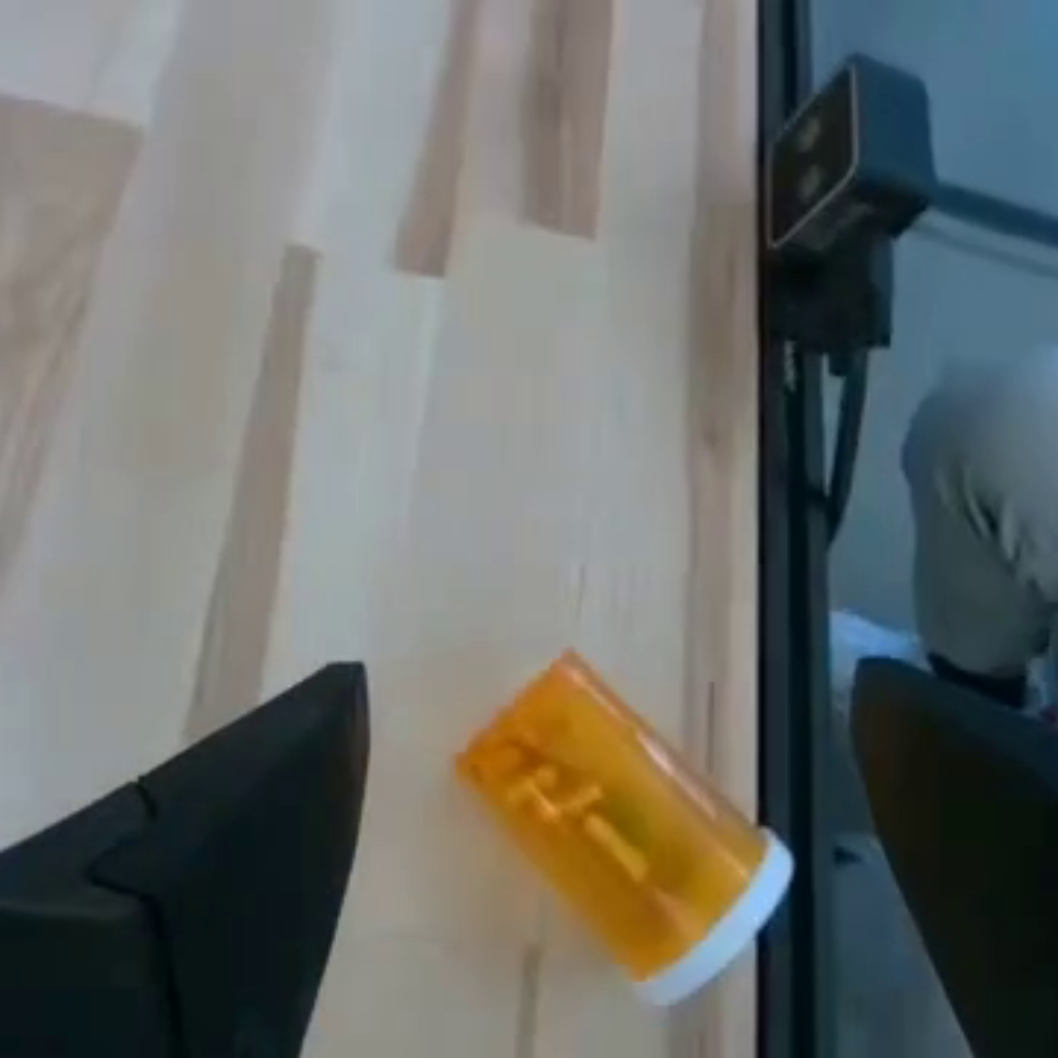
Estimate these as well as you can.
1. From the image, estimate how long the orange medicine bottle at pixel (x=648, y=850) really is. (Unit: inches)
2.7 in
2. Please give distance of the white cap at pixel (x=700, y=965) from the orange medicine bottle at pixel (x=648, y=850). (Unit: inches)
0.9 in
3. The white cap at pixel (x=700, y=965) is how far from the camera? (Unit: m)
0.186 m
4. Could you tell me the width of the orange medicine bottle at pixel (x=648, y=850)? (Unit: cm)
3.7 cm
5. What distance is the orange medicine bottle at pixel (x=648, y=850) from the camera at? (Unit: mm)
193 mm
